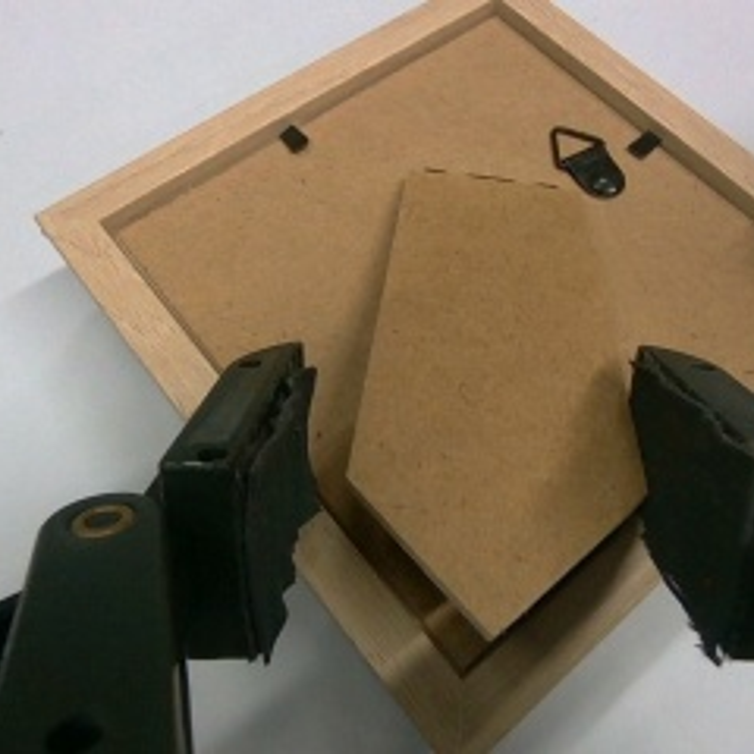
- the stand physical width: 0.038 meters
- measured depth of the stand: 0.095 meters
